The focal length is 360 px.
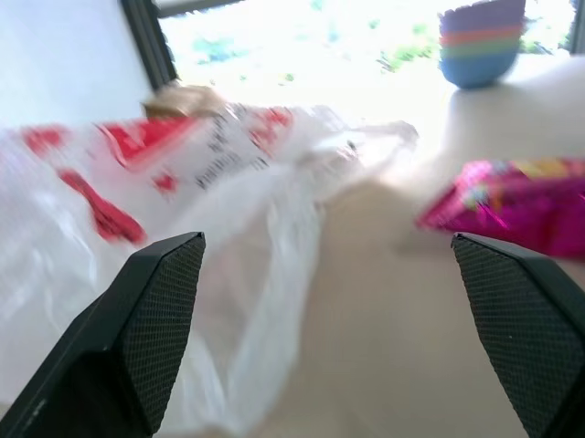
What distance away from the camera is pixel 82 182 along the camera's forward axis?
0.202m

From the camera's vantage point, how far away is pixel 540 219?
208 millimetres

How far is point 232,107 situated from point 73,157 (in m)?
0.141

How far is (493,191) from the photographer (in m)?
0.221

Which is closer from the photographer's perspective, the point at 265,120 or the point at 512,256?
the point at 512,256

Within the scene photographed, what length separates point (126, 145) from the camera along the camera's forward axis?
23.7 cm

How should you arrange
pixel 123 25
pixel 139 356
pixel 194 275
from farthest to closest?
pixel 123 25 > pixel 194 275 > pixel 139 356

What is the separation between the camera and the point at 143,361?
0.064 metres

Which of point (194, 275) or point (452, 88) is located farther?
point (452, 88)

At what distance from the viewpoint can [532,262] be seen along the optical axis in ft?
0.243

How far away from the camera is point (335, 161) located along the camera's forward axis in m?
0.325

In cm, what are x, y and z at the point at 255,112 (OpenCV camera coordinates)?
(-3.1, -9.3, 31.5)

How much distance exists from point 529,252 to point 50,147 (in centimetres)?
22.5

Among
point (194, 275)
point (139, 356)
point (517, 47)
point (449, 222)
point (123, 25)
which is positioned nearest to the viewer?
point (139, 356)

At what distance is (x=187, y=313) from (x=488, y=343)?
0.235 feet

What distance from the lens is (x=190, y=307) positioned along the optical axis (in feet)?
0.292

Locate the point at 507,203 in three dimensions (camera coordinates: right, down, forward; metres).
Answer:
(0.129, -0.009, 0.216)

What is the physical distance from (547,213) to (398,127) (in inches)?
6.62

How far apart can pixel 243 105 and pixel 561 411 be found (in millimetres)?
302

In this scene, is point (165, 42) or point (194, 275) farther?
point (165, 42)

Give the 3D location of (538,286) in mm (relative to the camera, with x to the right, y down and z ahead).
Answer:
(47, 13, 68)

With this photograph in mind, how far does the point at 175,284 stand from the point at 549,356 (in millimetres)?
74

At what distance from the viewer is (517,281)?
0.241 ft
